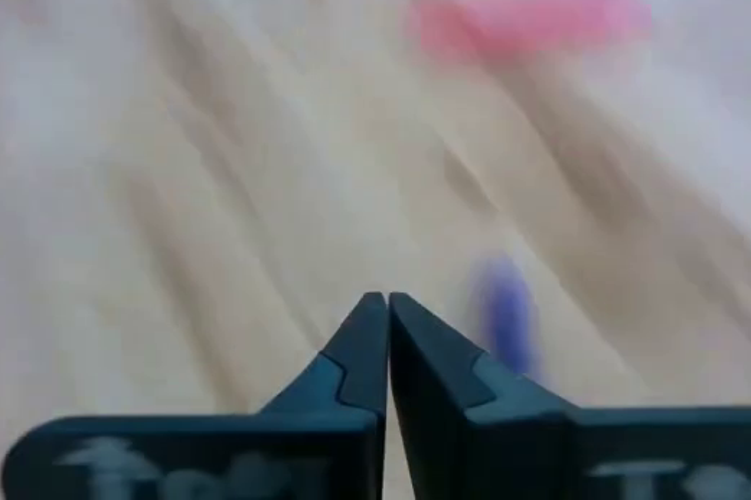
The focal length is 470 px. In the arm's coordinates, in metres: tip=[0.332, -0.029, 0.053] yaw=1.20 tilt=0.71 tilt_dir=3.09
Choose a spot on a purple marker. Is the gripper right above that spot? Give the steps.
Purple marker: pixel (506, 296)
Spot straight below the gripper: (425, 341)
Error right in the image ≈ 0.030 m
Error up in the image ≈ 0.016 m
Image right, in the arm's axes = (cos(yaw), sin(yaw)) = (cos(1.20), sin(1.20)) = (0.362, 0.932)
Image up, in the arm's axes = (-sin(yaw), cos(yaw)) = (-0.932, 0.362)
Move = error right × image right + error up × image up = 0.030 × (0.362, 0.932) + 0.016 × (-0.932, 0.362) = (-0.004, 0.034) m
Target = tip + move = (0.332, -0.029) + (-0.004, 0.034) = (0.328, 0.005) m
Distance to move = √((-0.004)² + 0.034²) = 0.034 m
Lined up (within 0.02 m)? 0.034 ≥ 0.02, so no
